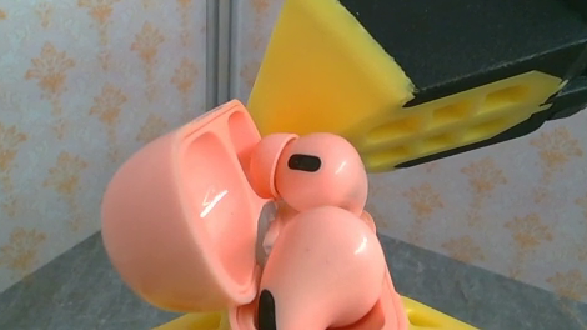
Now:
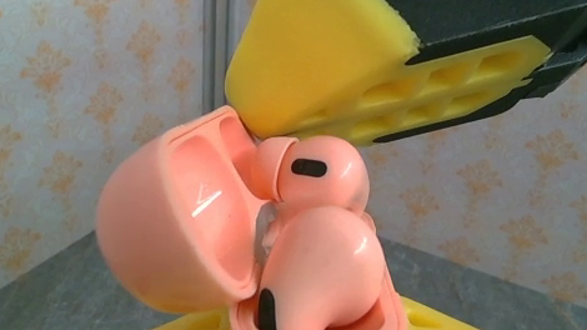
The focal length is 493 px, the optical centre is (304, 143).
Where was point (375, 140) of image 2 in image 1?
moved
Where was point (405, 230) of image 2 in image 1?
[409, 229]
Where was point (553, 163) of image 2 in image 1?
[558, 160]
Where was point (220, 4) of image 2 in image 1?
[223, 4]
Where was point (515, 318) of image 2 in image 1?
[520, 315]
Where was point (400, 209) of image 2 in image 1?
[404, 208]
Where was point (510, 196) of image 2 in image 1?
[514, 194]
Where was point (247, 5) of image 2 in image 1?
[250, 5]
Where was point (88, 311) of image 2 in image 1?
[93, 311]
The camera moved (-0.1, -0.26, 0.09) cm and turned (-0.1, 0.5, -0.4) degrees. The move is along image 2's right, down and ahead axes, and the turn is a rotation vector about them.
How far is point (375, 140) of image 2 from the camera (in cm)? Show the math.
In image 1: it moved, so can't triangulate
Depth by eye ≈ 12.5 cm
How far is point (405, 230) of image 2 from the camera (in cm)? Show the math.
In image 1: (409, 229)
Lens distortion: small
Corrected for the turn = (409, 229) rotated by (0.1, -0.5, 0.4) degrees = (404, 229)
Disparity in x = 404 − 405 = -1 px, too small to triangulate
Depth by eye ≈ 72.9 cm
